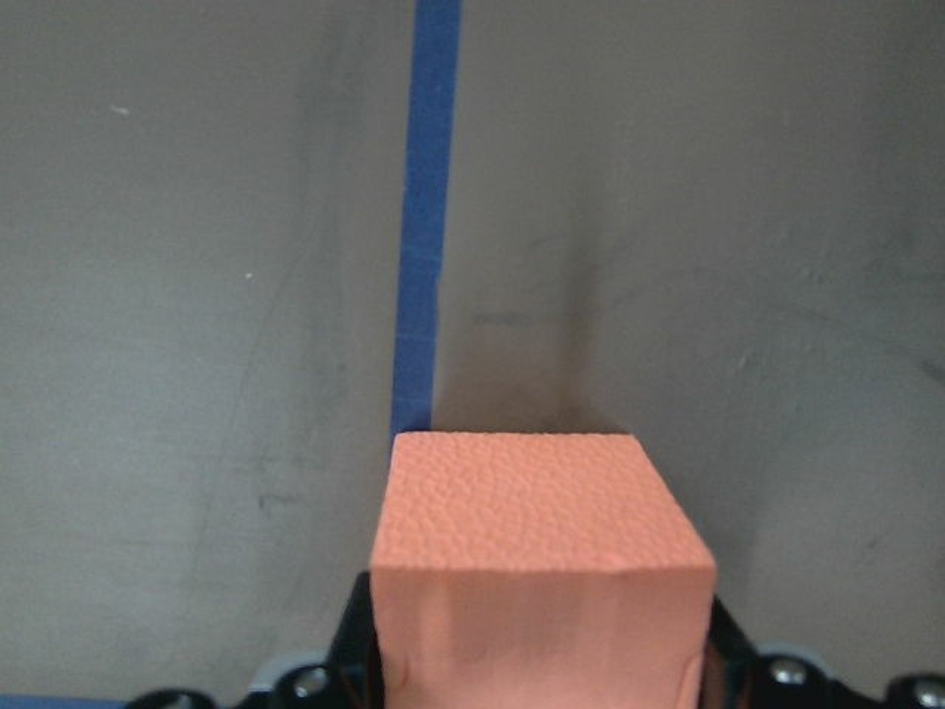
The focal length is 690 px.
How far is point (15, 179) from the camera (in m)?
0.16
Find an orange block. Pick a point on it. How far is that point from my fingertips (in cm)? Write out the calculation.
Where the fingertips would meet: pixel (526, 603), depth ≈ 16.0 cm
Orange block: pixel (542, 575), depth ≈ 11.6 cm
Ahead = object depth − fingertip depth = 11.6 − 16.0 = -4.4 cm
Right of the fingertips ≈ -0.1 cm
Down from the fingertips ≈ -2.1 cm
Distance = √(ahead² + right² + down²) = √((-4.4)² + (-0.1)² + (-2.1)²) = 4.9 cm
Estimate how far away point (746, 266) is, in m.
0.16
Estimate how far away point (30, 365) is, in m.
0.17
